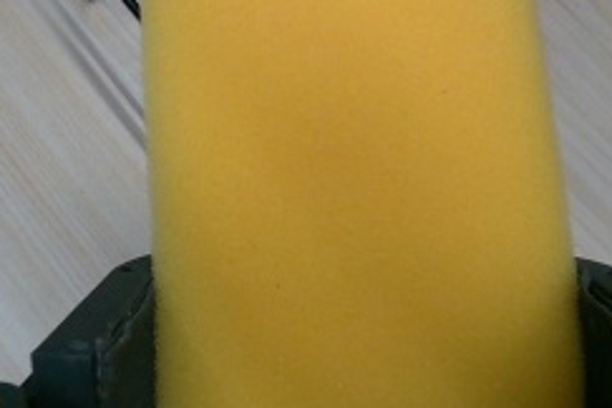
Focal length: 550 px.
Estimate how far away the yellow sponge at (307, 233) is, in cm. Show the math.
Physical size ≈ 6.6 cm
Edges: (156, 243), (565, 218)
Size in pixels = √((565 - 156)² + (243 - 218)²) = 410 px
Distance = focal length · physical size / size in pixels = 550 · 6.6 / 410 = 8.9 cm
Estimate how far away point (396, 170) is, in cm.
8.7
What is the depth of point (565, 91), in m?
0.274
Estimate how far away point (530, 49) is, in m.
0.091
